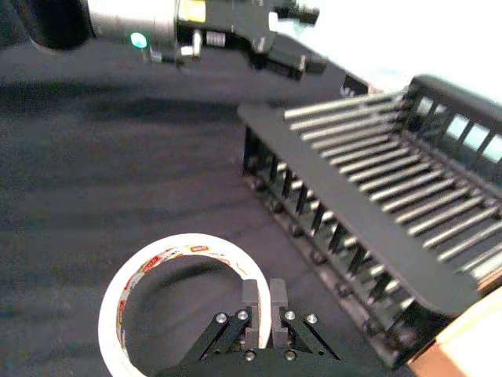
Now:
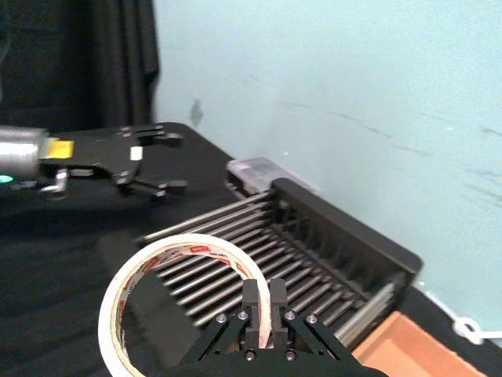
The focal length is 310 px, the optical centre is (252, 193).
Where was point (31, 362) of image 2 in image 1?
[170, 222]
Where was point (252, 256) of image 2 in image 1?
[382, 160]
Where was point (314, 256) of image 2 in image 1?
[459, 167]
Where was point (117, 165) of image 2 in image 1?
[254, 29]
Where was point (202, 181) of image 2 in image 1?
[314, 88]
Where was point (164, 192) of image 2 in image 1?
[304, 67]
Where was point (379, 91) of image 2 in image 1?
out of view
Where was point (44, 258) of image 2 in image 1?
[167, 140]
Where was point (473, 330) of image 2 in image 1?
out of view
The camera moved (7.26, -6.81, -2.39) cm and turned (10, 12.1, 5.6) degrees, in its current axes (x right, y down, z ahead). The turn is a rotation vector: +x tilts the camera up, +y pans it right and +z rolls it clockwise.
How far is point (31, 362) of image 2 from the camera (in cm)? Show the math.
Same point in image 1: (170, 222)
Lens distortion: small
With the camera's turn undone = (170, 222) rotated by (-10, -12.1, -5.6) degrees = (97, 296)
Parallax in x = 97 - 31 = 66 px
Pixels from centre = 97 - 252 = -155 px
Depth = (focal length × move right - pixels from centre × move ahead) / parallax = (310 × 7.26 - (-155) × (-2.39)) / 66 = (2250.6 - 370.45) / 66 = 1880.15 / 66 = 28.5 cm
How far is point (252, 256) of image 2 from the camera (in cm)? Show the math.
Same point in image 1: (382, 160)
Lens distortion: small
With the camera's turn undone = (382, 160) rotated by (-10, -12.1, -5.6) degrees = (309, 206)
Parallax in x = 309 - 252 = 57 px
Pixels from centre = 309 - 252 = 57 px
Depth = (focal length × move right - pixels from centre × move ahead) / parallax = (310 × 7.26 - 57 × (-2.39)) / 57 = (2250.6 - (-136.23)) / 57 = 2386.83 / 57 = 41.9 cm
